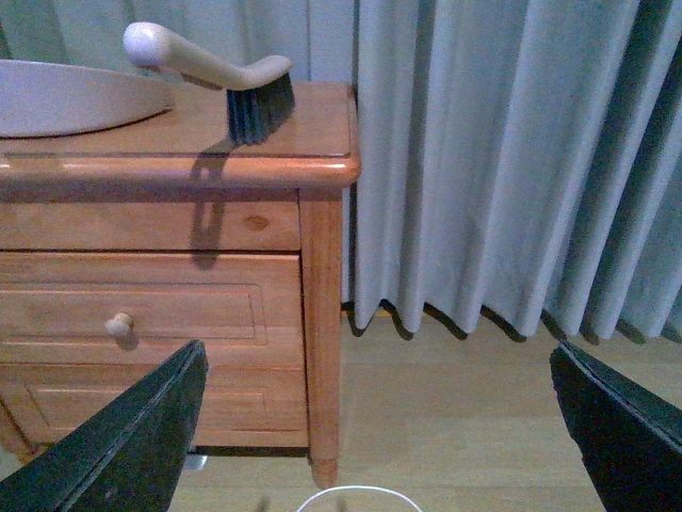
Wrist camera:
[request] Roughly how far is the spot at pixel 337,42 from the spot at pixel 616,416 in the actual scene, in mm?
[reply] 683 millimetres
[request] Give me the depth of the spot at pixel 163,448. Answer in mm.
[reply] 82 millimetres
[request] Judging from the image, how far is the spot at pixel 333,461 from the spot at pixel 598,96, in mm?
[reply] 669 millimetres
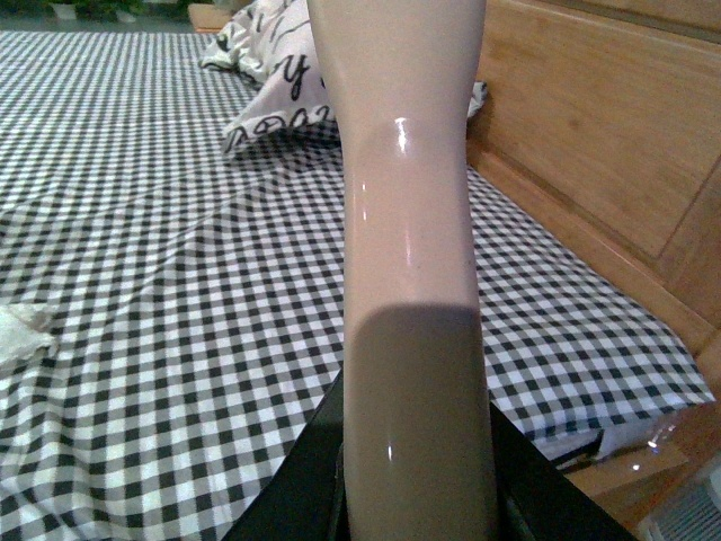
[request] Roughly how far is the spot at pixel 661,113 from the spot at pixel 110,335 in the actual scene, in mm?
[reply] 574 millimetres
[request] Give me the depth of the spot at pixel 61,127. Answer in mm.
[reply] 719 millimetres
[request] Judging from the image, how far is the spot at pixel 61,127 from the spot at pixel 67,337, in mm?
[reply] 505 millimetres
